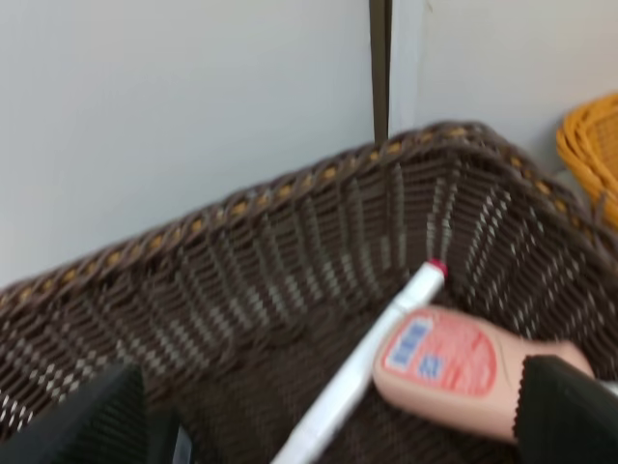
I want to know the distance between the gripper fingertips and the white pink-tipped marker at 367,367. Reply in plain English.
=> 17.3 centimetres, roughly.
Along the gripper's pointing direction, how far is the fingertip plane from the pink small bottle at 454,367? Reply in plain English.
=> 11.5 centimetres or so.
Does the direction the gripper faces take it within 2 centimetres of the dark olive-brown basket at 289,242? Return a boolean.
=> False
